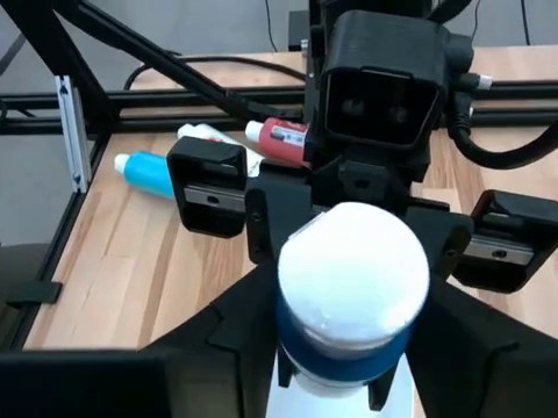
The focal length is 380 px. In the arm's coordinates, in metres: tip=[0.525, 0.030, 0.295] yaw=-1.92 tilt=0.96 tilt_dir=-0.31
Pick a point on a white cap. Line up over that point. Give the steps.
White cap: at (355, 273)
Where the gripper would land: (335, 409)
Gap right in the image ≈ 0.002 m
Gap up in the image ≈ -0.017 m (measured parallel to the ground, though from here the point appears above the landing spot)
Image right, in the arm's axes = (cos(yaw), sin(yaw)) = (cos(-1.92), sin(-1.92)) = (-0.342, -0.940)
Image up, in the arm's axes = (-sin(yaw), cos(yaw)) = (0.940, -0.342)
Move = gap right * image right + gap up * image up = 0.002 * (-0.342, -0.940) + (-0.017) * (0.940, -0.342) = (-0.017, 0.004) m
Goal = tip + move = (0.525, 0.030) + (-0.017, 0.004) = (0.508, 0.034) m
Distance to move = sqrt((-0.017)^2 + 0.004^2) = 0.017 m
Lined up already (within 0.02 m)? 0.017 < 0.02, so yes
